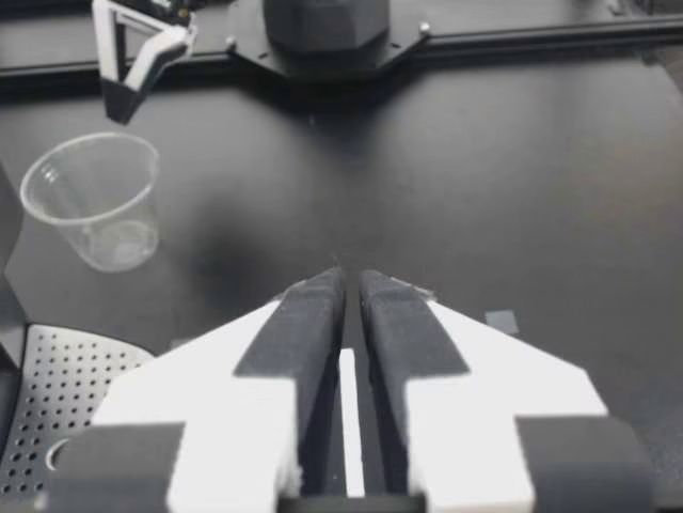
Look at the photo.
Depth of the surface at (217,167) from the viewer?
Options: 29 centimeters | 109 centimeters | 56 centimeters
56 centimeters

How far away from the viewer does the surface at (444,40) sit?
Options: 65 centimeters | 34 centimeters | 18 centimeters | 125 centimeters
65 centimeters

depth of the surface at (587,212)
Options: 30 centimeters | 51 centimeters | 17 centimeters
51 centimeters

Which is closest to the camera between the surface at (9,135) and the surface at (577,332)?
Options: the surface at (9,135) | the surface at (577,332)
the surface at (577,332)

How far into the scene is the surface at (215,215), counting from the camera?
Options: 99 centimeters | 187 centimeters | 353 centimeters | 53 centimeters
53 centimeters

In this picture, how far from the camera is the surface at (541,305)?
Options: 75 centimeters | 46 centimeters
46 centimeters

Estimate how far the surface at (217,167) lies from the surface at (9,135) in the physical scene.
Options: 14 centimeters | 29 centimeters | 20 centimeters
20 centimeters

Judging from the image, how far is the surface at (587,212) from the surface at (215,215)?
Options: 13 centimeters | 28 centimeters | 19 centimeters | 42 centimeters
28 centimeters

